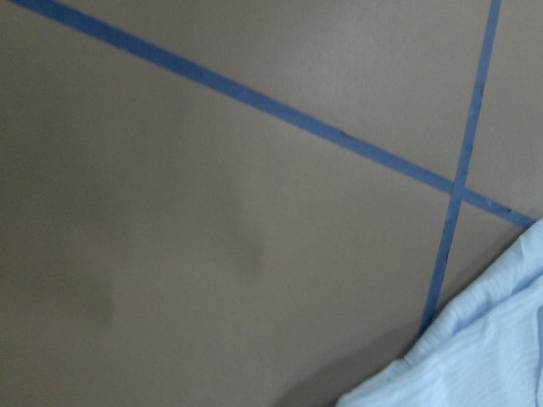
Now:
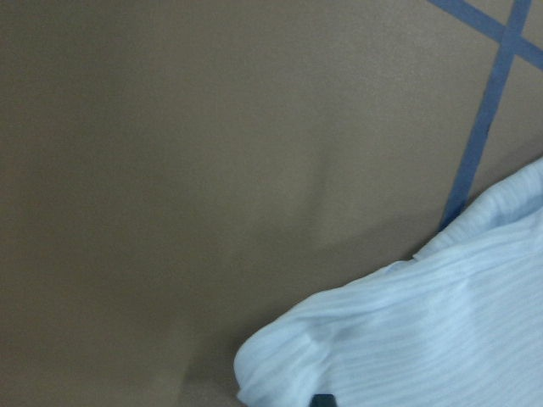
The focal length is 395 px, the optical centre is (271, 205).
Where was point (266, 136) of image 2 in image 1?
[301, 286]
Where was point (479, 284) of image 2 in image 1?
[447, 369]
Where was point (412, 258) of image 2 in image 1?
[405, 359]
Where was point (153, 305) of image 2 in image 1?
out of view
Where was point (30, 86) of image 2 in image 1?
[136, 276]
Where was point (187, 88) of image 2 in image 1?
[245, 259]
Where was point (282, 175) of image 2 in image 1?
[313, 312]
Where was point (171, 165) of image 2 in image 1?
[237, 318]
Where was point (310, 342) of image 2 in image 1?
out of view
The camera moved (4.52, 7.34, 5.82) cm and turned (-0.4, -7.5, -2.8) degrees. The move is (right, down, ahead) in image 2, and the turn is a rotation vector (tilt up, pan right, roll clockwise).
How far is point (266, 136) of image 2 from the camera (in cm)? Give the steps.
Match in image 1: (301, 286)
Lens distortion: small
Without the rotation = (301, 286) rotated by (0.4, 7.5, 2.8) degrees = (350, 287)
Shift in y = 287 − 136 = 151 px
Pixels from centre = 287 − 205 = 82 px
Depth = (focal length × move down − pixels from centre × move ahead) ÷ shift = (395 × 7.34 − 82 × 5.82) ÷ 151 = (2899.3 − 477.24) ÷ 151 = 2422.06 ÷ 151 = 16.0 cm
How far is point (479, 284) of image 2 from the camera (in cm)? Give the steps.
Match in image 1: (447, 369)
Lens distortion: small
Without the rotation = (447, 369) rotated by (0.4, 7.5, 2.8) degrees = (503, 387)
Shift in y = 387 − 284 = 103 px
Pixels from centre = 387 − 205 = 182 px
Depth = (focal length × move down − pixels from centre × move ahead) ÷ shift = (395 × 7.34 − 182 × 5.82) ÷ 103 = (2899.3 − 1059.24) ÷ 103 = 1840.06 ÷ 103 = 17.9 cm
